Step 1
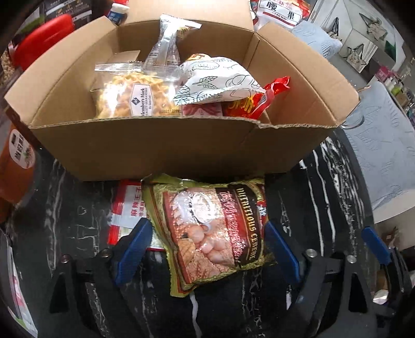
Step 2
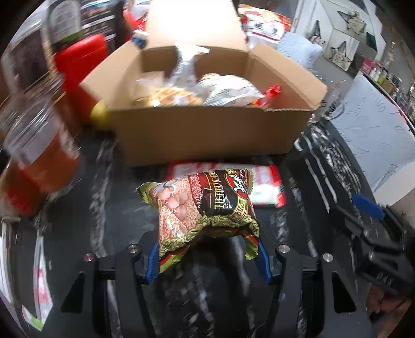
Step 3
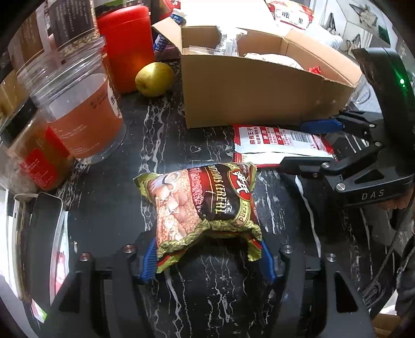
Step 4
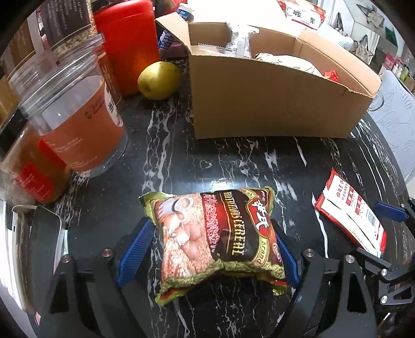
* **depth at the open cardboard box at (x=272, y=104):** 11.9 cm
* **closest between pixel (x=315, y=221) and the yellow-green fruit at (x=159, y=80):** pixel (x=315, y=221)
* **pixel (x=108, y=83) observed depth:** 14.3 cm
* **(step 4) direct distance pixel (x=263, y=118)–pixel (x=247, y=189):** 7.5 cm
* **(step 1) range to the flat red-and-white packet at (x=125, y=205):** 12.2 cm
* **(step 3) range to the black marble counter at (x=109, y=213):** 12.5 cm
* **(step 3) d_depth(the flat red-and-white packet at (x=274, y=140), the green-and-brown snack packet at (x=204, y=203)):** 6.5 cm
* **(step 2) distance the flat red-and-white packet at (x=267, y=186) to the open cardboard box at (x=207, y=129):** 9.6 cm
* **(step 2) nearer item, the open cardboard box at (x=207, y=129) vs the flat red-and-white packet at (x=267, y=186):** the open cardboard box
